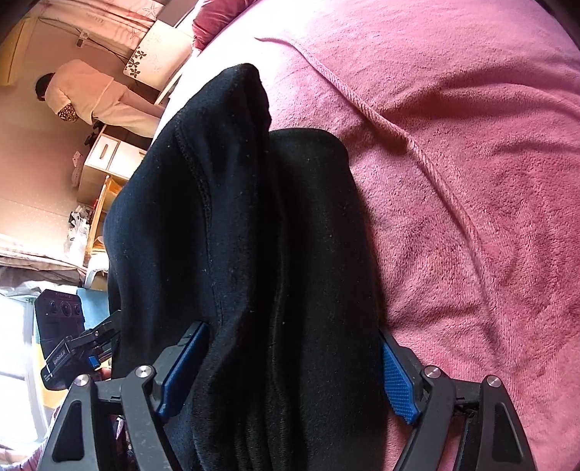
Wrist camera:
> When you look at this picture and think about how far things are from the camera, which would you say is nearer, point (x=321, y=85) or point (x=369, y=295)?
point (x=369, y=295)
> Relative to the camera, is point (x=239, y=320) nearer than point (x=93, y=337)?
Yes
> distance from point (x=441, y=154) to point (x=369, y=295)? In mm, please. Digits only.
78
